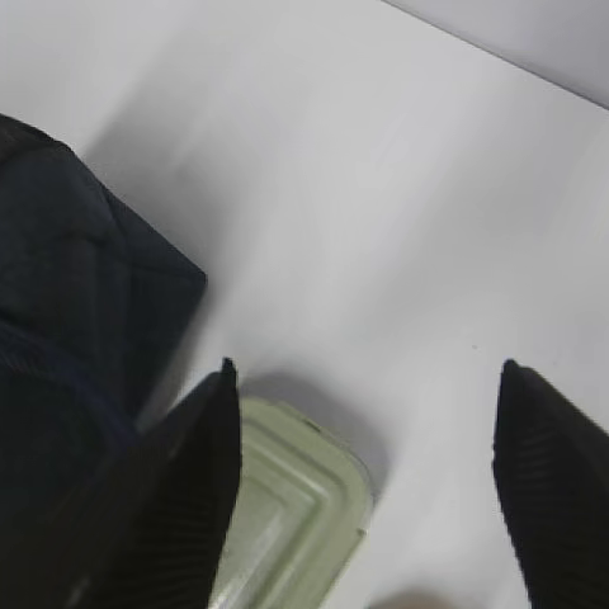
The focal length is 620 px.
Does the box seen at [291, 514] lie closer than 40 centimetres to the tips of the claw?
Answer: Yes.
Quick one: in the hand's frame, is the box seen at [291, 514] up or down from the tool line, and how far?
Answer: 16.3 centimetres down.
